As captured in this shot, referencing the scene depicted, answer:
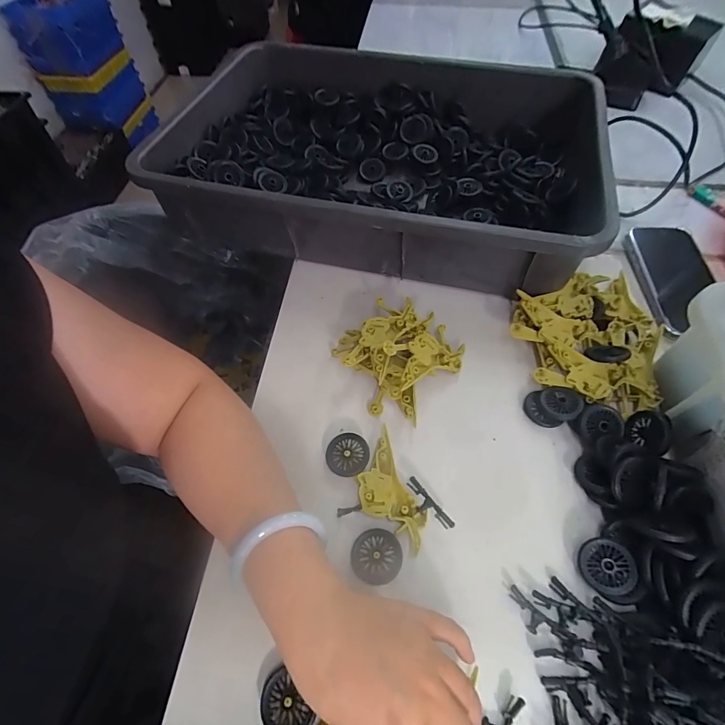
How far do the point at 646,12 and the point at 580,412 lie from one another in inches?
27.50

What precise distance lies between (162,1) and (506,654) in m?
2.870

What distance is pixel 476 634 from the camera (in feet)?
0.931

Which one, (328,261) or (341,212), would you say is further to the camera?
(328,261)

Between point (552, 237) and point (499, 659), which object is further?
point (552, 237)

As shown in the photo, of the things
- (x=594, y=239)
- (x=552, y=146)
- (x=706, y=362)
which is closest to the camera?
(x=706, y=362)

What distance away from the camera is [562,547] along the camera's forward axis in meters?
0.309

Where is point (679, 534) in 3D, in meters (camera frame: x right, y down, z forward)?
(0.218, 0.118, 0.269)

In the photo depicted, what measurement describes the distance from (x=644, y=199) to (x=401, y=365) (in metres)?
0.464

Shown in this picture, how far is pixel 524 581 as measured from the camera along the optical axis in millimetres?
296

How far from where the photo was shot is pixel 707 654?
9.71 inches

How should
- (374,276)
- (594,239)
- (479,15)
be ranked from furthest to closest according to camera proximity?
(479,15) > (374,276) > (594,239)

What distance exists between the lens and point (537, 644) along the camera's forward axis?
0.276 m

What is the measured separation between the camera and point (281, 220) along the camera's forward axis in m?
0.406

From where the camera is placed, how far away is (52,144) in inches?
51.81

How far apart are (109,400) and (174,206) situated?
0.880 ft

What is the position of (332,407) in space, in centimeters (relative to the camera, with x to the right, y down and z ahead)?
(-2.9, 4.3, 37.8)

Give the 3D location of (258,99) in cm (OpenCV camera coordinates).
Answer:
(-15.4, -38.9, 57.9)

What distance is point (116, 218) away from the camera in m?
0.650

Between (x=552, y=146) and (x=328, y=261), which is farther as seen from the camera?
(x=552, y=146)

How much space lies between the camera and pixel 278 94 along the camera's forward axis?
1.912 ft

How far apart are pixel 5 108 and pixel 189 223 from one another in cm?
132.3

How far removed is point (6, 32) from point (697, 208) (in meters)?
2.147
